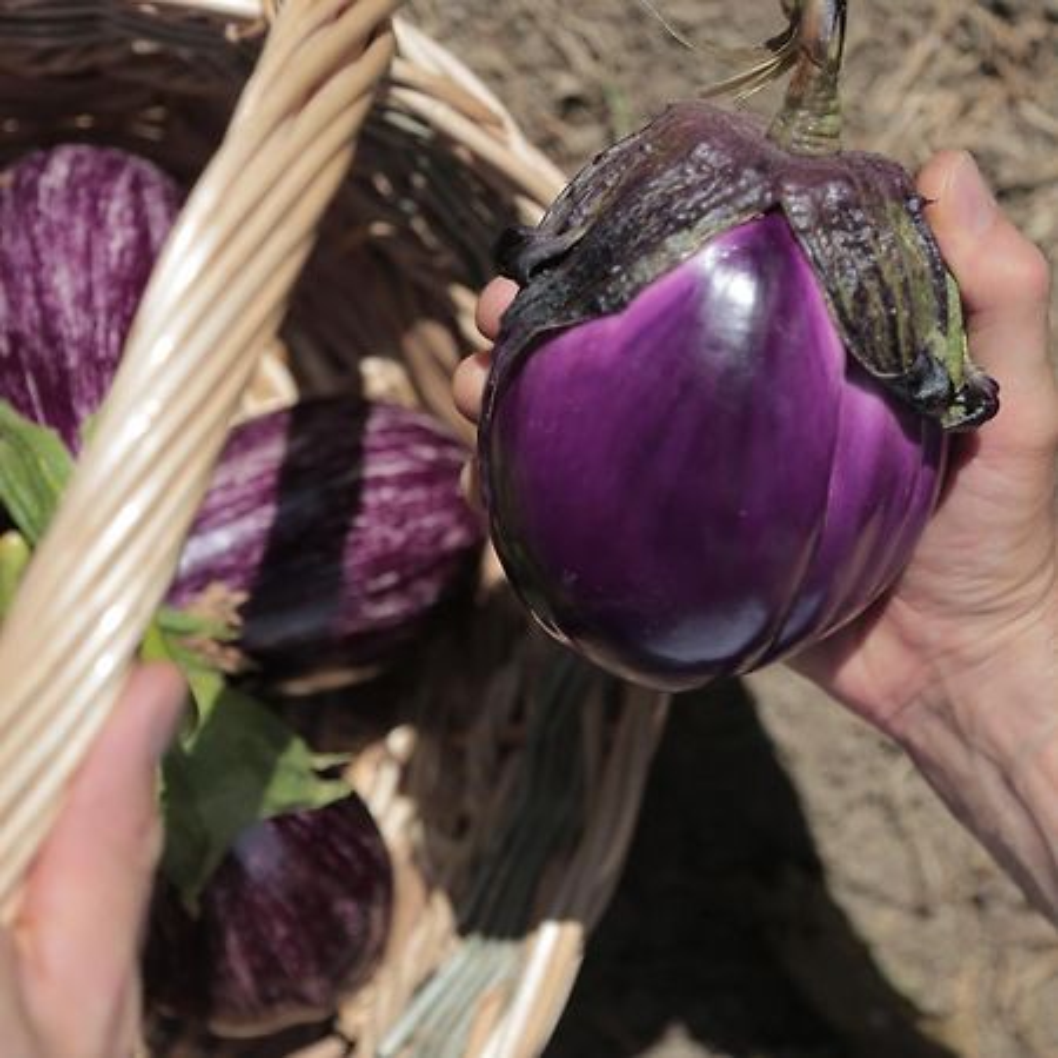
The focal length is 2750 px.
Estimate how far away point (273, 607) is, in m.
0.884
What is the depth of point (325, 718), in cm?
96.0
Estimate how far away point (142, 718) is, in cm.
63.3
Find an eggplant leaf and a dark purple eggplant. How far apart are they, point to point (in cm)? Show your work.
Eggplant leaf: pixel (229, 772), depth ≈ 84.5 cm
Dark purple eggplant: pixel (332, 532), depth ≈ 88.8 cm
Difference in the image plane ≈ 7.9 cm
Depth difference = 88.8 - 84.5 = 4.3 cm
Straight-line distance = √(difference in the image plane² + depth difference²) = √(7.9² + 4.3²) = 9.0 cm
